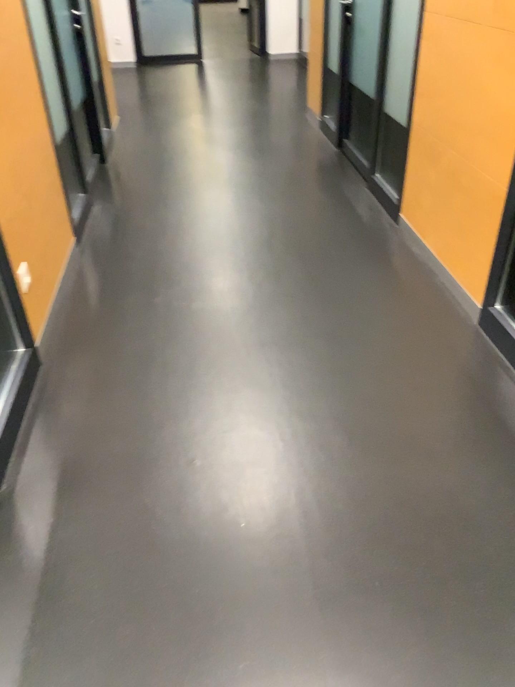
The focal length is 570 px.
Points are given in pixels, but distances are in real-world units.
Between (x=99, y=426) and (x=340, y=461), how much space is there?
0.83m

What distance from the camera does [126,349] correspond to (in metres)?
2.35

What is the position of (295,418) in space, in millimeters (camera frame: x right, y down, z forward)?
(134, 285, 1971)

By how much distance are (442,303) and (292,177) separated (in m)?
1.90

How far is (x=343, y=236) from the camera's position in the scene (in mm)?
3191

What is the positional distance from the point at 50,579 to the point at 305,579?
0.67 meters

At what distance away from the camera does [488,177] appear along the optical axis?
2289mm

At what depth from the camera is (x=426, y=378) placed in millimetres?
2133

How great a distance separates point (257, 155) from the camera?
440 cm

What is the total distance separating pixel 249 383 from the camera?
2141 millimetres

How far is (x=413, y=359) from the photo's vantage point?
2.24 meters

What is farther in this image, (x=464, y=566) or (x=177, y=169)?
(x=177, y=169)

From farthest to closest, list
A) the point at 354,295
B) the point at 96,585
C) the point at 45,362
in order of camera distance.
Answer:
1. the point at 354,295
2. the point at 45,362
3. the point at 96,585

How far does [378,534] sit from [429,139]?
2.00 meters

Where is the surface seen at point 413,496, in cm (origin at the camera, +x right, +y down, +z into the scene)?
(46, 47, 166)

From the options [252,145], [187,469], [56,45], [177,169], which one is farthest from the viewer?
[252,145]

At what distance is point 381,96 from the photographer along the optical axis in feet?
12.2

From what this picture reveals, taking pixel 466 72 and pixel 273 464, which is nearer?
pixel 273 464

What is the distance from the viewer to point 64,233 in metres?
2.69

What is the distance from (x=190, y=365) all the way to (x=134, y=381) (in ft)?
0.74

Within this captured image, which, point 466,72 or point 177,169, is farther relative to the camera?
point 177,169

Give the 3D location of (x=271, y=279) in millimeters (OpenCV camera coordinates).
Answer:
(72, -281, 2816)

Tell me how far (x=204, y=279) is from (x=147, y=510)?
4.60ft
